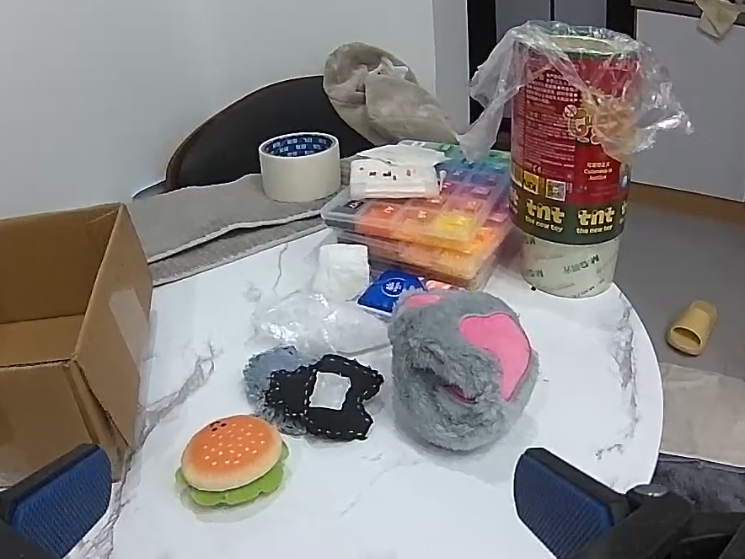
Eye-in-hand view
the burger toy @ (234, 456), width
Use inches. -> 2.4 in
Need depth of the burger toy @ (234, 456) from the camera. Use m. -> 0.335 m
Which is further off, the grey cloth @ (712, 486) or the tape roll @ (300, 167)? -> The grey cloth
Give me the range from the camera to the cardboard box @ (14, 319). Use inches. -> 19.8 in
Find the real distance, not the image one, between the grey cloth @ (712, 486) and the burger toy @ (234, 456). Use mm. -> 1164 mm
